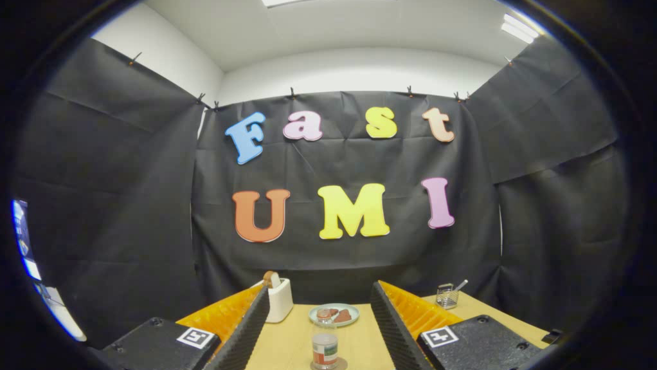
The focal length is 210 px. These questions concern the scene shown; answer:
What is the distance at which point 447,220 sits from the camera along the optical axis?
1.00m

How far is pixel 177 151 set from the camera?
1012 millimetres

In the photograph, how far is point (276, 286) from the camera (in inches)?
28.38

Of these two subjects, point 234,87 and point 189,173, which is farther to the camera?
point 234,87

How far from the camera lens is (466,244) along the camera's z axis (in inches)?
37.36

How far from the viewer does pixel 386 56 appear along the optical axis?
1838 millimetres

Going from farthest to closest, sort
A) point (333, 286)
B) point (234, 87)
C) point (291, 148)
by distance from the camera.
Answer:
1. point (234, 87)
2. point (291, 148)
3. point (333, 286)

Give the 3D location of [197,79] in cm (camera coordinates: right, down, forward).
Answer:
(-134.8, -133.8, 163.7)

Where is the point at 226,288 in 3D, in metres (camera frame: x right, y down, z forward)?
(-0.537, 0.612, 0.887)

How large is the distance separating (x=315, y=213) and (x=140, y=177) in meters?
0.95

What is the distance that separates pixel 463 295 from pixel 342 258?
61.8cm

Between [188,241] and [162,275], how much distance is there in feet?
0.89

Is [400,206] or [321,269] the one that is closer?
[321,269]

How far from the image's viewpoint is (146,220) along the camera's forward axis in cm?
72.6

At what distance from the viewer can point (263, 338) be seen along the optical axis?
1.466 feet

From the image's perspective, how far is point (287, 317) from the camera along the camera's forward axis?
61.0 centimetres

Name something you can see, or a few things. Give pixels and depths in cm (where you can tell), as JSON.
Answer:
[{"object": "small clear bottle", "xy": [324, 343]}, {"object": "pale plate", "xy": [334, 314]}, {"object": "small wire basket", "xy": [447, 295]}, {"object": "round brown coaster", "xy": [329, 368]}, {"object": "white holder", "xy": [279, 299], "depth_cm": 61.7}]

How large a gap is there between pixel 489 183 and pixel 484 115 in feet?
2.00
